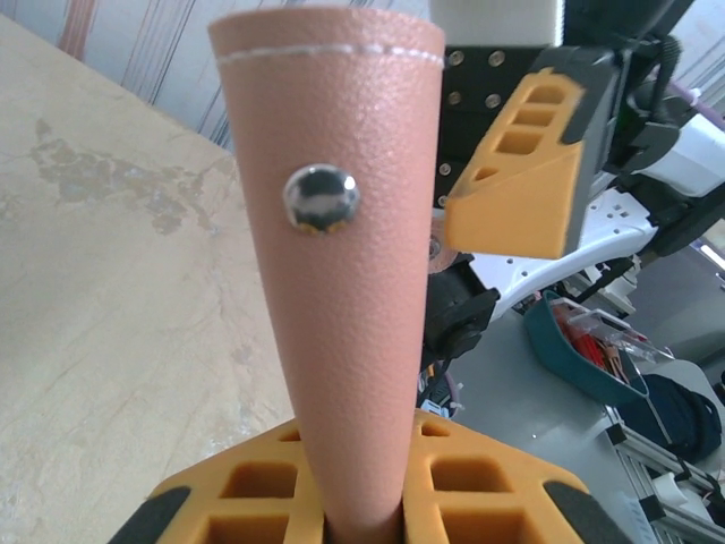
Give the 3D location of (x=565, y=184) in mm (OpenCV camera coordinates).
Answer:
(55, -22, 116)

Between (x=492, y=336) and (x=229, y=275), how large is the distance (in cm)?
45.7

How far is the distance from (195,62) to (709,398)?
1584mm

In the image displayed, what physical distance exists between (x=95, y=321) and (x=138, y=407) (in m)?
0.078

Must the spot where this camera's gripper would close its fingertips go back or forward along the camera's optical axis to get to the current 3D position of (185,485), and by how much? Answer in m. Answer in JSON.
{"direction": "back", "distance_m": 0.029}

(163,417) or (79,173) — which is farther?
(79,173)

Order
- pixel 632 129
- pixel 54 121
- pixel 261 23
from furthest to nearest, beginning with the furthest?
pixel 54 121, pixel 632 129, pixel 261 23

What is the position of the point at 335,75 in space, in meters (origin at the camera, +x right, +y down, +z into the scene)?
(-0.002, -0.016, 0.036)

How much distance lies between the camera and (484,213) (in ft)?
0.380

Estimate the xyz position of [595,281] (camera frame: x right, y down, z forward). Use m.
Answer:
(0.609, 0.032, 1.126)

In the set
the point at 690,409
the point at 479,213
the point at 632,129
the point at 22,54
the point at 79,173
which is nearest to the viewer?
the point at 479,213

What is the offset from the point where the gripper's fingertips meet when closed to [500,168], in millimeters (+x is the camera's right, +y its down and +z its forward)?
(37, -61, 23)

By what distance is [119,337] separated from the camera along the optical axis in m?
0.342

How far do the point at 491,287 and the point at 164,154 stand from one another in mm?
406

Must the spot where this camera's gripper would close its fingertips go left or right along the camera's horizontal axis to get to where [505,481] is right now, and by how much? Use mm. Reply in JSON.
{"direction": "right", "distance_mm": 21}

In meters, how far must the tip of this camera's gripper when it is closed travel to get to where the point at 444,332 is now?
0.332

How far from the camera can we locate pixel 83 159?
0.444 m

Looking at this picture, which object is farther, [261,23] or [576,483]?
[576,483]

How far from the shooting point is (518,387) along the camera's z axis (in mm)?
665

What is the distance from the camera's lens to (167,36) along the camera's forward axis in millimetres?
596

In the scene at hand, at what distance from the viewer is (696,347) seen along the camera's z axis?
2.799 meters

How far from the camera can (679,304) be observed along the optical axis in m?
2.701

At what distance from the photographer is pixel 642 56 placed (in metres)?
0.224

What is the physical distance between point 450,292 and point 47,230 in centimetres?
35.6

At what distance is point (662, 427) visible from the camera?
124.0 centimetres

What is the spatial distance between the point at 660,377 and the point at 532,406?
3.232ft

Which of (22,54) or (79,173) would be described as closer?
(79,173)
